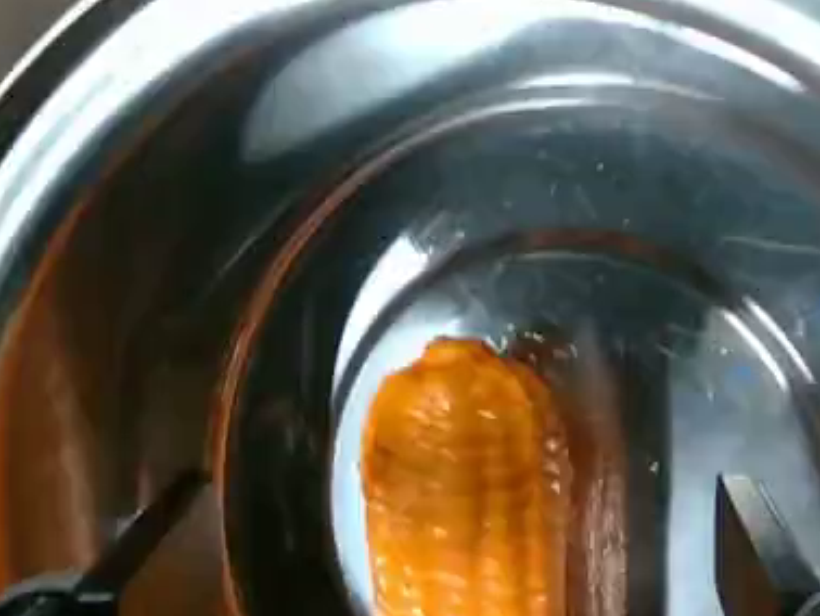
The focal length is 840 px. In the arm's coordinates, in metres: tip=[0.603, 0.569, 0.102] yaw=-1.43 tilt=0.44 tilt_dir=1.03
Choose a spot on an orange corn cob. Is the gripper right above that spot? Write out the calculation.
Orange corn cob: at (467, 499)
Where the gripper would land: (498, 471)
Gap right in the picture ≈ -0.007 m
Gap up in the picture ≈ -0.006 m
Picture right, in the arm's axes = (cos(yaw), sin(yaw)) = (cos(-1.43), sin(-1.43)) = (0.140, -0.990)
Picture up, in the arm's axes = (-sin(yaw), cos(yaw)) = (0.990, 0.140)
Move = gap right × picture right + gap up × picture up = -0.007 × (0.140, -0.990) + (-0.006) × (0.990, 0.140) = (-0.007, 0.006) m
Goal = tip + move = (0.603, 0.569) + (-0.007, 0.006) = (0.596, 0.575) m
Distance to move = √((-0.007)² + 0.006²) = 0.009 m
Lined up (within 0.02 m)? 0.009 < 0.02, so yes
